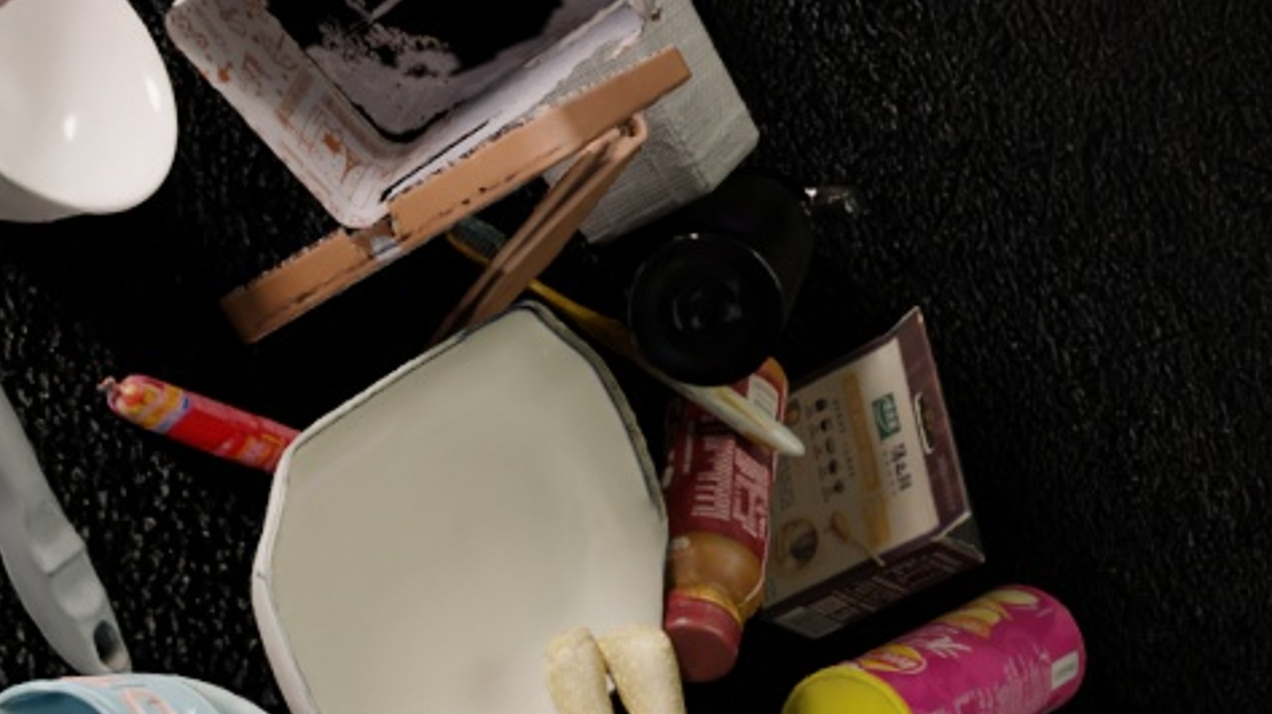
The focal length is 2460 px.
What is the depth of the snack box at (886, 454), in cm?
116.6
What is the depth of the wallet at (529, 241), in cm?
103.5
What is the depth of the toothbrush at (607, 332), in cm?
111.0
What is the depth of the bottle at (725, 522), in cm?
111.8
